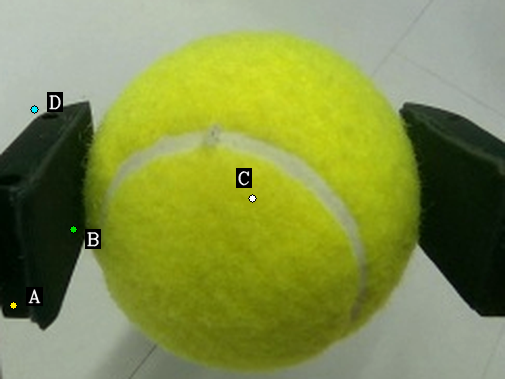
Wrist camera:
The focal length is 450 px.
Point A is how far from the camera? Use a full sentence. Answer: The camera's distance to point A comes out to 7.9 cm.
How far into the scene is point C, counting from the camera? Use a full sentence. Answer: Point C has a depth from the camera of 7.6 cm.
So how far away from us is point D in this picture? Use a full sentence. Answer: The depth of point D is 18.1 cm.
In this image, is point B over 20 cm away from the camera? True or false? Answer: False.
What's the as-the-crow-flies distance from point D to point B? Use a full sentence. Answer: The vector from point D to point B has a length of 11.3 cm.
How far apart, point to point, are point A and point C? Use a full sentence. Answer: A string stretched from point A to point C would measure 4.8 cm.
